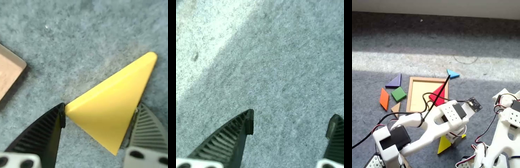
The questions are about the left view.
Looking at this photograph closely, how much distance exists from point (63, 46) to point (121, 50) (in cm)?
3.4

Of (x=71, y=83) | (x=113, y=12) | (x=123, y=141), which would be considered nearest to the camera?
(x=113, y=12)

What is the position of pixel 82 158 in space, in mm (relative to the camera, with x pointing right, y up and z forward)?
(-2, -72, 155)

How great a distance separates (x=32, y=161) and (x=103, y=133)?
0.211ft

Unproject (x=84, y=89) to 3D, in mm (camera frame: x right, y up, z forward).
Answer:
(0, -4, 109)

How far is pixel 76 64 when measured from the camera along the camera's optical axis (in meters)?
0.10

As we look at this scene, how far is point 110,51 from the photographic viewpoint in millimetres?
94

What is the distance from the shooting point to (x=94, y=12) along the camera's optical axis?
8.3 centimetres

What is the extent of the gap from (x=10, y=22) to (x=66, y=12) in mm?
31

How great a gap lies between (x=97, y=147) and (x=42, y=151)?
76 millimetres

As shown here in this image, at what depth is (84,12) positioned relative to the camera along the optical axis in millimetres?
82

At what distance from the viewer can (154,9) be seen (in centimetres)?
8.2

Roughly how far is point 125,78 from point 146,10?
1.46 inches

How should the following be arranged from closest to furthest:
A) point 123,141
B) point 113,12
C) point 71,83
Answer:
point 113,12 → point 71,83 → point 123,141

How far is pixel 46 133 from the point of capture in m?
0.09

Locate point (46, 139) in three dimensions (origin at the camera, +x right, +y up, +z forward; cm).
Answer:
(-2.2, -3.2, 9.0)

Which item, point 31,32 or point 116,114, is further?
point 116,114

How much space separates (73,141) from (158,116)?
73 millimetres

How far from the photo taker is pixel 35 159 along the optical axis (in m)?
0.07

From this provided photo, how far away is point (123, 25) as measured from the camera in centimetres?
8.6

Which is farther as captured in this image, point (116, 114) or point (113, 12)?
point (116, 114)

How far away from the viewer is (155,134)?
0.289 ft
